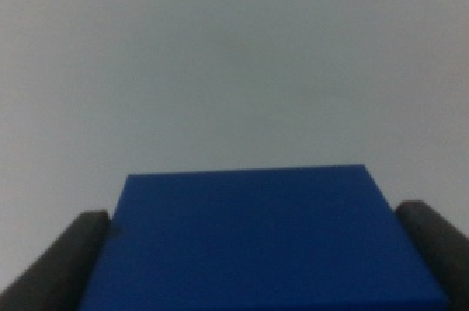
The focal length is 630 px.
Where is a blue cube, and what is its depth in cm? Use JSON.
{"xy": [259, 258], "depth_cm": 9.7}
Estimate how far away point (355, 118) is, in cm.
27.2
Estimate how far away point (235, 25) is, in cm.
25.9
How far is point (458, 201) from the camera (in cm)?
28.4
